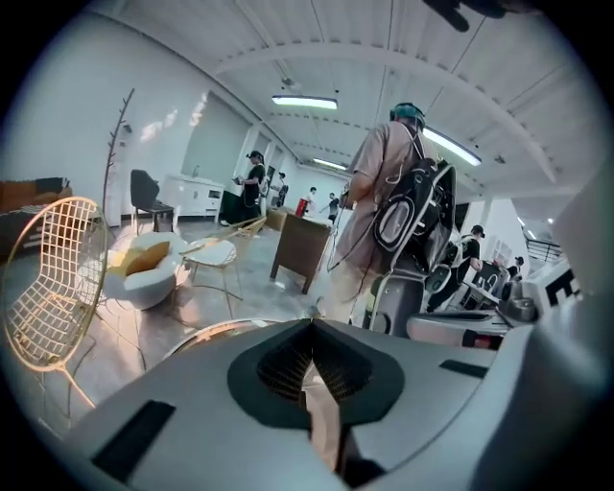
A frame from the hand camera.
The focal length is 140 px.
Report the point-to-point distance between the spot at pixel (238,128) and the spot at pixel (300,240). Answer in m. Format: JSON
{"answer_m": 3.39}
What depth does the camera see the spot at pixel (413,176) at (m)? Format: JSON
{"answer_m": 0.41}
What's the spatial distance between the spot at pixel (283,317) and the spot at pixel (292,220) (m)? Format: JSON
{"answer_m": 0.88}
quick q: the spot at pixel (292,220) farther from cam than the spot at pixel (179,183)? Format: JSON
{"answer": false}
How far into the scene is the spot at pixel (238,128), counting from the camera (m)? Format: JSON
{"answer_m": 2.65}
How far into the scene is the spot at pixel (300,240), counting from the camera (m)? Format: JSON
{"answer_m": 1.39}
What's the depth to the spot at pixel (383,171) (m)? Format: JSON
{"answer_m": 0.51}
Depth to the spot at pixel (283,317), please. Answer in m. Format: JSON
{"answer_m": 1.08}
